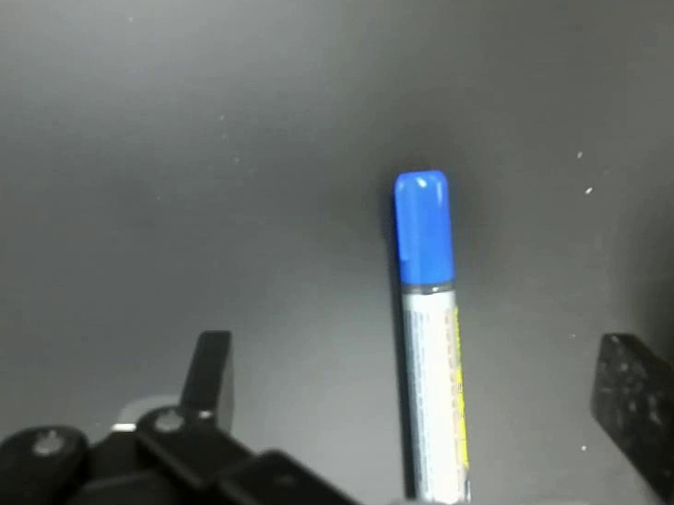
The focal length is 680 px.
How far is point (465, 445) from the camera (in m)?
0.239
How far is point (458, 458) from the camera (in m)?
0.236
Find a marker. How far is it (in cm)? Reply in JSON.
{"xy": [420, 186], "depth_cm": 21.9}
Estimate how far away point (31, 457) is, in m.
0.102
